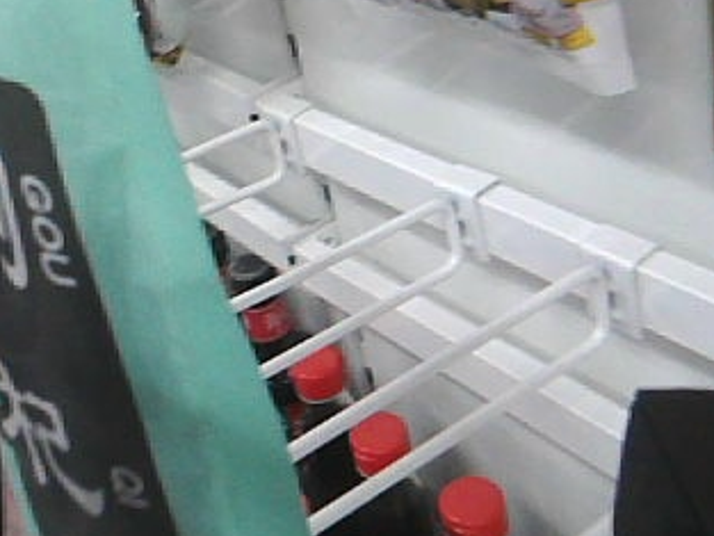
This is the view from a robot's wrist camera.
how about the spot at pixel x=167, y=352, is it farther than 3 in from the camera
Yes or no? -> yes
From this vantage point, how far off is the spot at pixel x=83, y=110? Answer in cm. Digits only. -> 11.0
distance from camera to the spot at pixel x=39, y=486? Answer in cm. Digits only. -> 16.3
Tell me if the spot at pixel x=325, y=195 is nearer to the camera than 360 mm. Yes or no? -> no
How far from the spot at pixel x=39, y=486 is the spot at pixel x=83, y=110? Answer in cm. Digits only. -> 7.4
